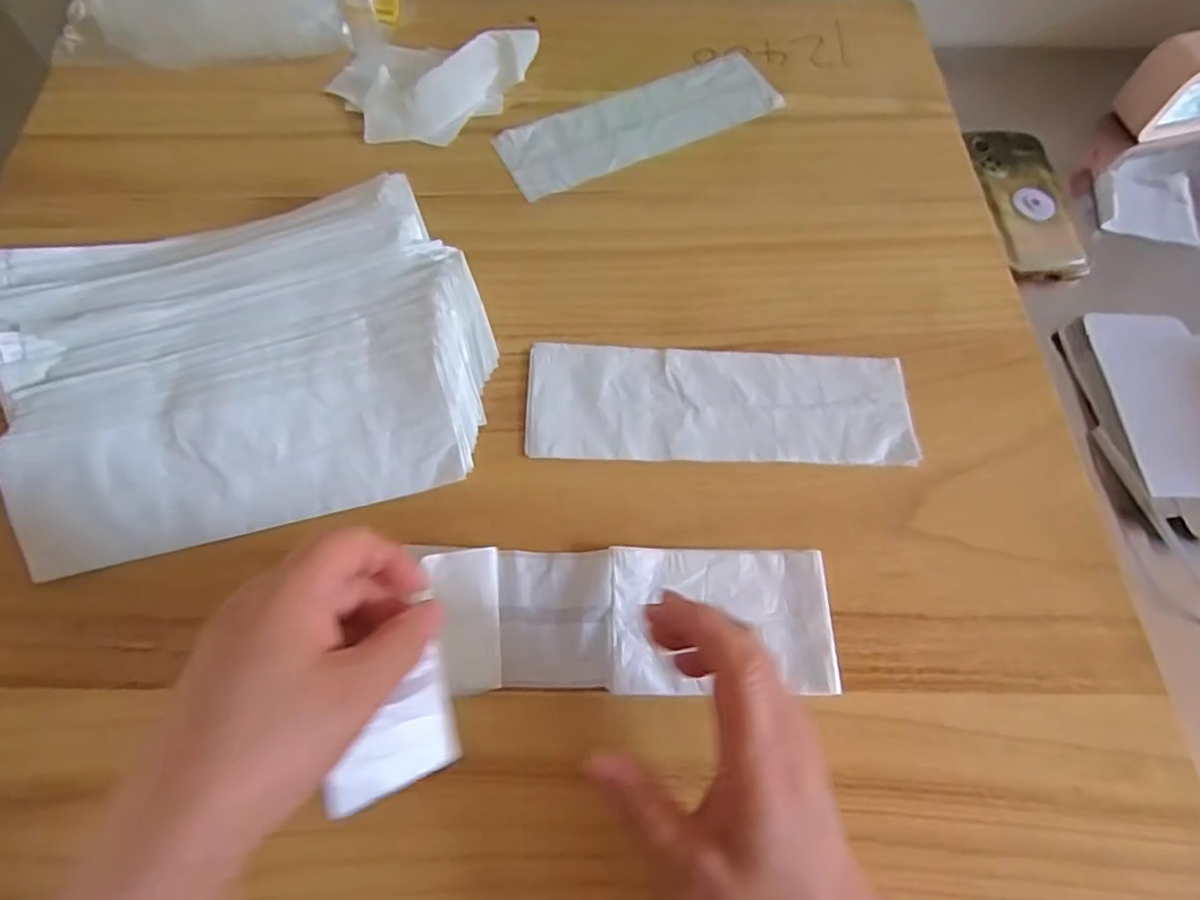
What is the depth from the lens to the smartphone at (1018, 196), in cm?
58.3
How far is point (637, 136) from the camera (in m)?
0.549
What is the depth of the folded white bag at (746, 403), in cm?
43.7
